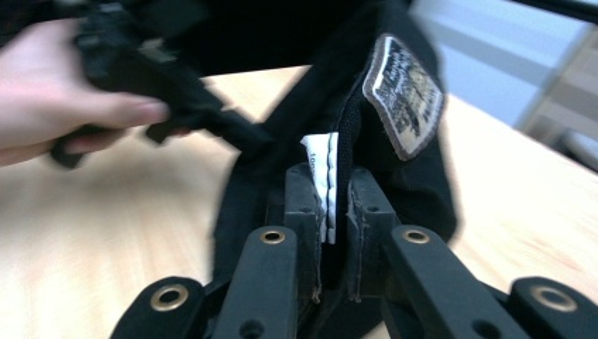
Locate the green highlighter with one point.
No green highlighter visible.
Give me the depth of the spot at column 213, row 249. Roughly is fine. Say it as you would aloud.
Twenty-one centimetres.
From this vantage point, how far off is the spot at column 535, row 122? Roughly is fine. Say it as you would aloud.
One hundred sixteen centimetres.
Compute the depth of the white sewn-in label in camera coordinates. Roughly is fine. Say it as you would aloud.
Nine centimetres.
